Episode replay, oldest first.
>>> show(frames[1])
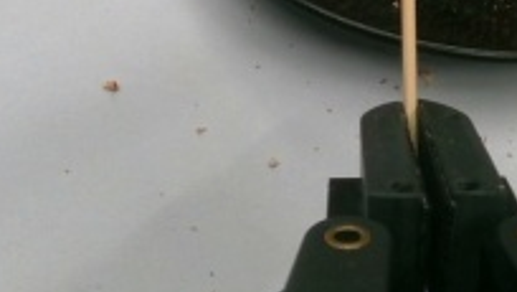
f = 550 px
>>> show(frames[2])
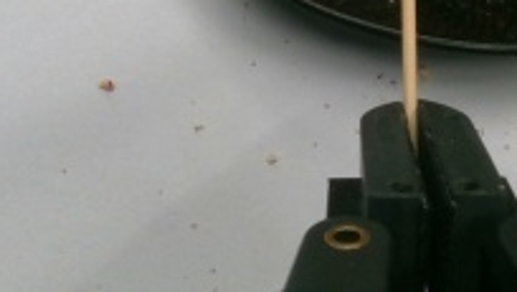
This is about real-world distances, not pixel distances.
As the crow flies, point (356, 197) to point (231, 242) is 6.3 centimetres.
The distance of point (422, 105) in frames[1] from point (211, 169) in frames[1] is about 7.4 centimetres.
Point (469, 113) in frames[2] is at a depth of 16.1 centimetres.
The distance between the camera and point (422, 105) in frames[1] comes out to 10.1 centimetres.
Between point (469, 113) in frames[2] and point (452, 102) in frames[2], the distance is 0.6 centimetres.
